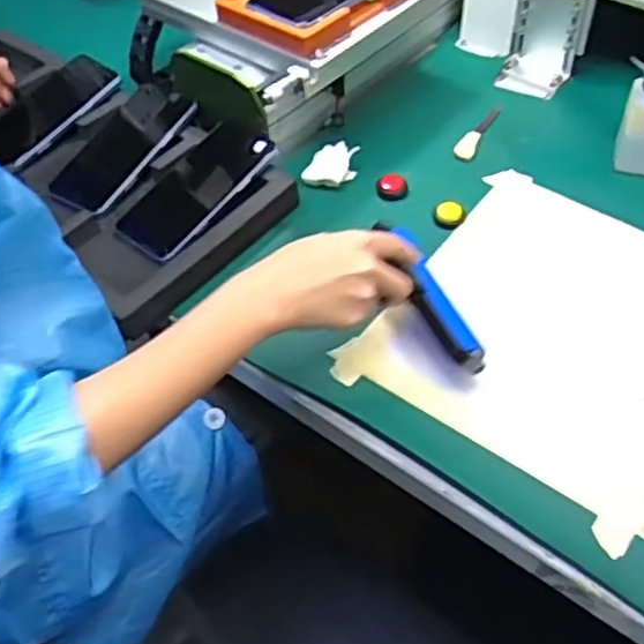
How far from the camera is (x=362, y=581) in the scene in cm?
113.5

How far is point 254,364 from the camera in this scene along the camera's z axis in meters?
0.600

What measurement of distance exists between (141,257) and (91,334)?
0.562 ft

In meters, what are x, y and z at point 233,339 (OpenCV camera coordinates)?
(-0.057, 0.012, 0.466)

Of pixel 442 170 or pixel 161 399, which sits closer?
pixel 161 399

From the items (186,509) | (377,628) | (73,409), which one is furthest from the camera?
(377,628)

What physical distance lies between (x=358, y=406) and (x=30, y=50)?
62.0 centimetres

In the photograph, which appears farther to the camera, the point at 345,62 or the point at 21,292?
the point at 345,62

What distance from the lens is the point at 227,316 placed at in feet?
1.525

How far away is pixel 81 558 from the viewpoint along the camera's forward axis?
0.596m

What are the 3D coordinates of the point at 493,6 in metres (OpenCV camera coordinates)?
(0.211, -0.386, 0.877)

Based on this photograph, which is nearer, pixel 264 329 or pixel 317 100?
pixel 264 329

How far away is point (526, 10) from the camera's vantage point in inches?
33.47

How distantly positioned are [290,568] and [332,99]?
77.1cm

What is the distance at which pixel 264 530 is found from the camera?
1.191m

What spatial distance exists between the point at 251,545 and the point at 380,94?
760mm

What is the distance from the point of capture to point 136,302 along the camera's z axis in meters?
0.621

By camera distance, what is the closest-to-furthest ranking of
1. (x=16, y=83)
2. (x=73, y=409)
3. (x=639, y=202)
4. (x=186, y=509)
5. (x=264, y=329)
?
(x=73, y=409)
(x=264, y=329)
(x=186, y=509)
(x=639, y=202)
(x=16, y=83)

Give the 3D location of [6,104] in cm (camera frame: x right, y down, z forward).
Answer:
(-35.8, -24.6, 85.1)

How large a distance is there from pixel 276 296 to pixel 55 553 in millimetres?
292

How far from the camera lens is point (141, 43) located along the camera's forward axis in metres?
0.836

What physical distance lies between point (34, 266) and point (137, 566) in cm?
32.7

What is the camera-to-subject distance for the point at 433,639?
108.9cm
